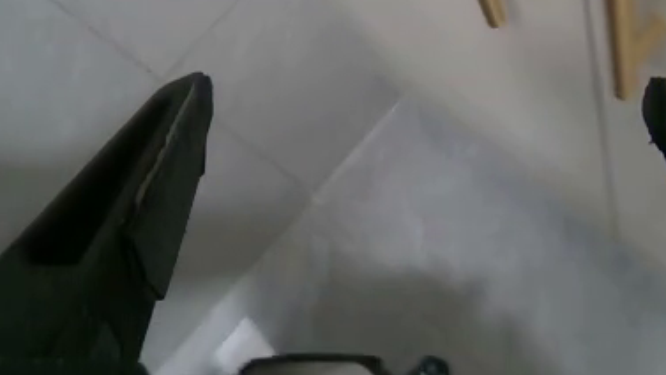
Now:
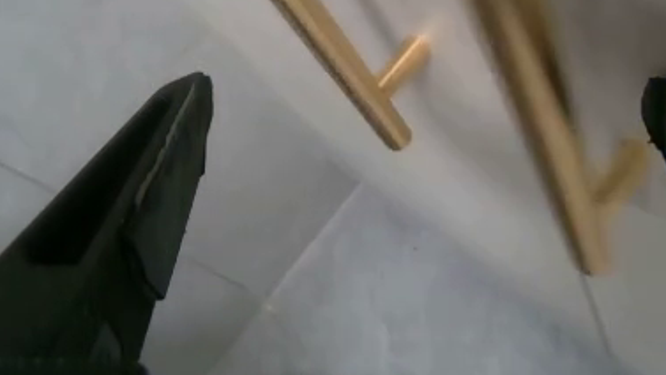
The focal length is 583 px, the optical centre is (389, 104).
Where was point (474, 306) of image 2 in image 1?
[499, 205]
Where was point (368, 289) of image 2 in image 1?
[406, 188]
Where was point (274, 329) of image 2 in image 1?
[322, 218]
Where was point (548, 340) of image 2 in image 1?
[561, 234]
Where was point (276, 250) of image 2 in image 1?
[328, 150]
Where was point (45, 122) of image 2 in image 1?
[159, 21]
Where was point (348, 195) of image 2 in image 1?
[391, 108]
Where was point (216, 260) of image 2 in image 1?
[279, 154]
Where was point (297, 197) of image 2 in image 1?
[349, 105]
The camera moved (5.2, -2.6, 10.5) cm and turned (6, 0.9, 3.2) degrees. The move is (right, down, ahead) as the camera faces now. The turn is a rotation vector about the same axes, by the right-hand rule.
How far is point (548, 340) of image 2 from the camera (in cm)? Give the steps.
Same point in image 1: (561, 234)
Lens distortion: small
With the camera's turn undone = (561, 234) rotated by (-6, -0.9, -3.2) degrees = (565, 289)
Parallax in y = 289 - 340 = -51 px
Pixels from centre = 289 - 104 = 185 px
Depth = (focal length * move down - pixels from centre * move ahead) / parallax = (583 * (-2.6) - 185 * 10.5) / (-51) = (-1515.8 - 1942.5) / (-51) = -3458.3 / (-51) = 67.8 cm
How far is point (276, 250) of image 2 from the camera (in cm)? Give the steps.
Same point in image 1: (328, 150)
Lens distortion: small
With the camera's turn undone = (328, 150) rotated by (-6, -0.9, -3.2) degrees = (322, 216)
Parallax in x = 322 - 276 = 46 px
Pixels from centre = 322 - 389 = -67 px
Depth = (focal length * move right - pixels from centre * move ahead) / parallax = (583 * 5.2 - (-67) * 10.5) / 46 = (3031.6 - (-703.5)) / 46 = 3735.1 / 46 = 81.2 cm
